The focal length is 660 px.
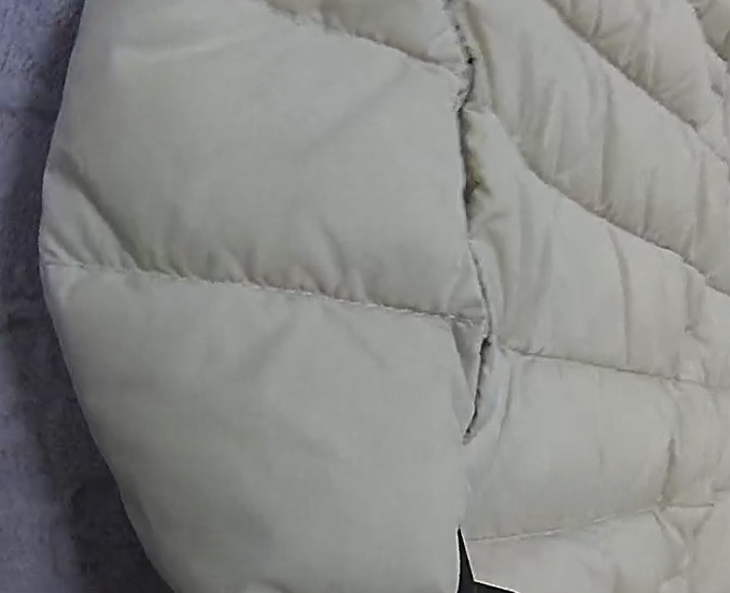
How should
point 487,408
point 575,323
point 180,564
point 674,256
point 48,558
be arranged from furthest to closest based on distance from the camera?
point 674,256, point 575,323, point 487,408, point 48,558, point 180,564

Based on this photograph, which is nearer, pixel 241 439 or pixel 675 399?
pixel 241 439

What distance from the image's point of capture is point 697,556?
0.210 meters

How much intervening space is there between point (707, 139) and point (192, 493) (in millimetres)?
215

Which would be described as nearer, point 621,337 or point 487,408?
point 487,408

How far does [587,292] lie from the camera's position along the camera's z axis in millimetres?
157

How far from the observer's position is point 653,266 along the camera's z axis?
0.613ft

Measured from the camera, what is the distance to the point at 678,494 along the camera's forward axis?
204 millimetres

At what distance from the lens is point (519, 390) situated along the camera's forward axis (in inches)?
5.41

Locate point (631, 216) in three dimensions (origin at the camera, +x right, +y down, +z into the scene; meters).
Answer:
(0.075, -0.024, 0.176)

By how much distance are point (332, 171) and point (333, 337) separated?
23 mm

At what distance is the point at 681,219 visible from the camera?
199 millimetres

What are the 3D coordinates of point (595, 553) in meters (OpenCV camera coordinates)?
(0.062, 0.068, 0.160)

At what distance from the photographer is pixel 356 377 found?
0.087 meters

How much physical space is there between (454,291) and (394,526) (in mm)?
36

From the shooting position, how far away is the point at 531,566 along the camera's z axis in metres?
0.142

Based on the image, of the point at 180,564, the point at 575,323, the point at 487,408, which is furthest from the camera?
the point at 575,323

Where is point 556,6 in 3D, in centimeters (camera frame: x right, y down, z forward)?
(4.4, -6.8, 14.0)

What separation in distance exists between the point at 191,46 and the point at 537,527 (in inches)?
5.01

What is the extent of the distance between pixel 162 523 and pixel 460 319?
0.053 metres

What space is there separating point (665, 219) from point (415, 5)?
4.85 inches

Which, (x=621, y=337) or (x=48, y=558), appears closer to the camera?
(x=48, y=558)

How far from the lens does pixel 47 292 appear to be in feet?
0.254
